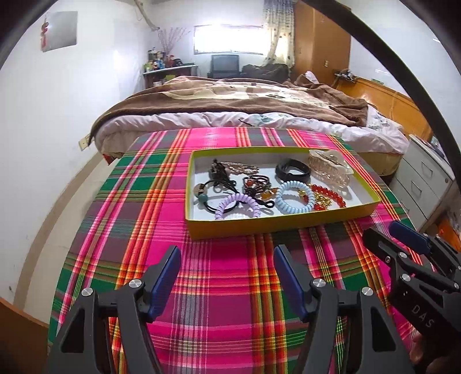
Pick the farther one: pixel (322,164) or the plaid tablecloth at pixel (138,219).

pixel (322,164)

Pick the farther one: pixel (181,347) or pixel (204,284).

pixel (204,284)

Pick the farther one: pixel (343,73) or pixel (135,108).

pixel (343,73)

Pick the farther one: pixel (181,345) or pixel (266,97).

pixel (266,97)

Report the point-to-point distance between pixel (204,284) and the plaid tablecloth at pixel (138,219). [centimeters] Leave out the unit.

12.6

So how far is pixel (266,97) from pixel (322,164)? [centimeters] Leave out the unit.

86.0

